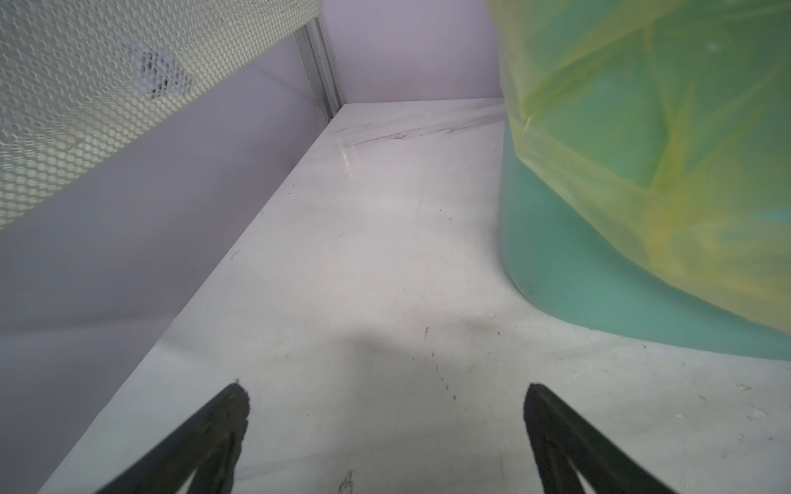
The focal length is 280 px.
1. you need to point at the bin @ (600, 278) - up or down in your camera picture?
up
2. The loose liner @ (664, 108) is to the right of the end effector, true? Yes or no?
yes
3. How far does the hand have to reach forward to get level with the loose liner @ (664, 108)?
around 1.2 cm
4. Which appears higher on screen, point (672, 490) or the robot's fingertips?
the robot's fingertips
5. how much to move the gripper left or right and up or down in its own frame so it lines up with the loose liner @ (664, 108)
right 6.8 cm, then up 8.5 cm
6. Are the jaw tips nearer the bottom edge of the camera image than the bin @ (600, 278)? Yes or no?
yes
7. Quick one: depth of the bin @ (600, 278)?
around 12.5 cm
